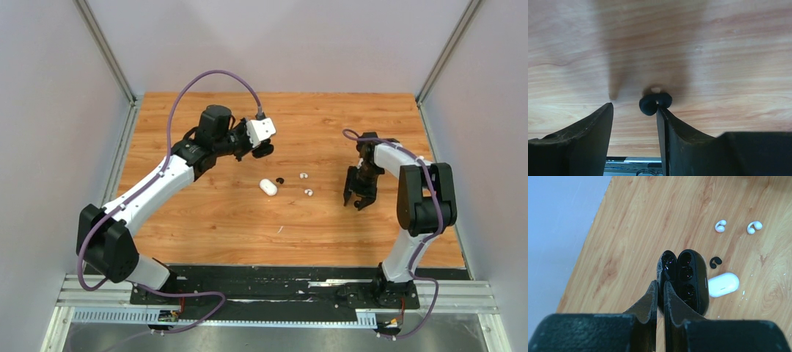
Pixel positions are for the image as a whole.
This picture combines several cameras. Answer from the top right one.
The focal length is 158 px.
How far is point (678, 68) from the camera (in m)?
0.110
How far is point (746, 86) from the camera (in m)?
0.120
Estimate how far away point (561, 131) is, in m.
0.083
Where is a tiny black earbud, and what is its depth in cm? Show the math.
Position in the image: (654, 102)
Edges: (640, 109), (670, 95)
Size in pixels = sqrt((670 - 640)**2 + (109 - 95)**2) = 33 px
Actual size ~ 3.0 cm
Distance = focal length * actual size / size in pixels = 158 * 3.0 / 33 = 14.4 cm
